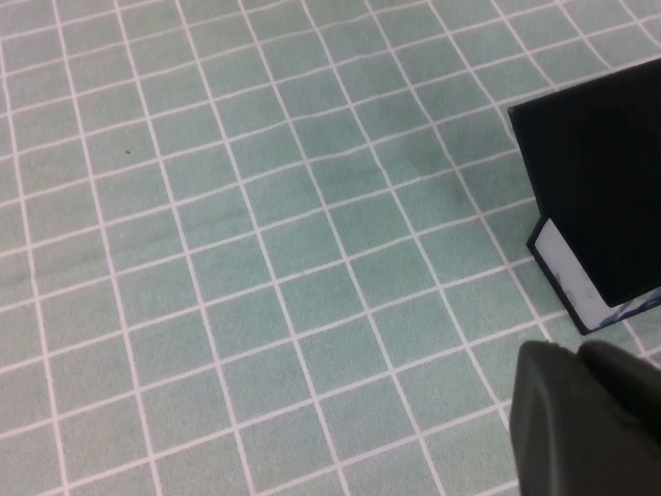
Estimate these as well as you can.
What's the distance to the surface at <649, 291> from the camera position?
33.4 cm
What's the distance to the surface at <354, 335> from the camera position?
37.2 cm
What's the distance to the surface at <401, 436> from the camera position?
34.4 cm
What's the distance to the surface at <142, 448> from the camera position?
34.9 cm
What's the distance to the surface at <100, 159> from the camera position?
44.6 cm
What's the distance to the surface at <418, 38> from the camera position?
48.4 cm
Report the depth value at the surface at <597, 380>.
9.5 cm
